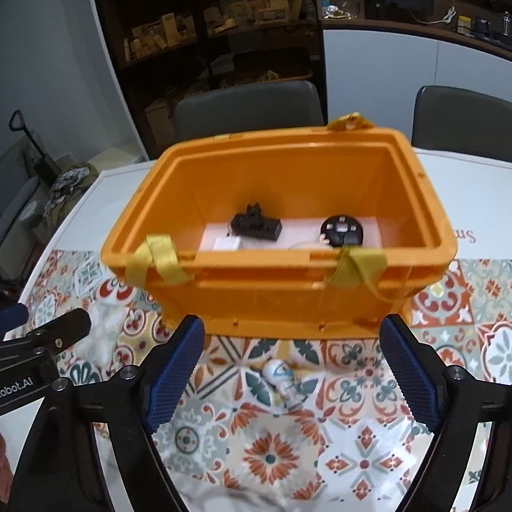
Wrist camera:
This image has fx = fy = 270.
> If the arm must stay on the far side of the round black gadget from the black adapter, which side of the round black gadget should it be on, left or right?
Right.
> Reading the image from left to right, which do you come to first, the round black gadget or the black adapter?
The black adapter.
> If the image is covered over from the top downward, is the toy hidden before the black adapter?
No.
